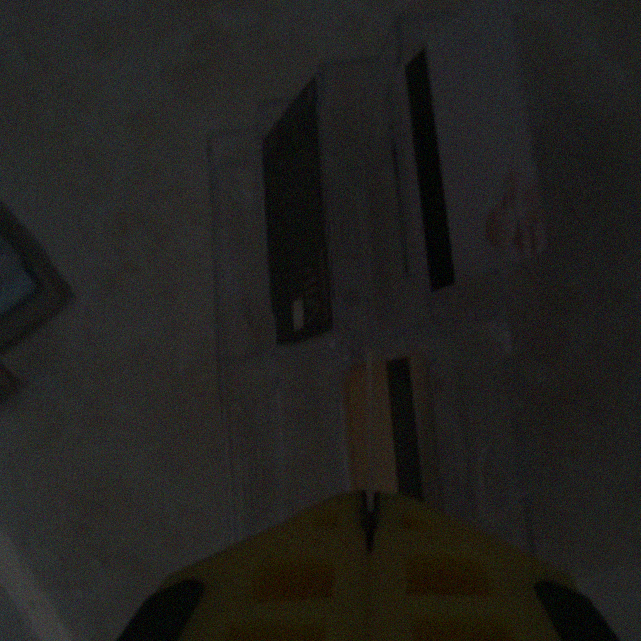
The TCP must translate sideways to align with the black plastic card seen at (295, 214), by 28 millimeters to the left.
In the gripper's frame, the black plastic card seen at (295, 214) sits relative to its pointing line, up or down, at 24 millimeters up.
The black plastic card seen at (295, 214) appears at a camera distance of 197 millimeters.
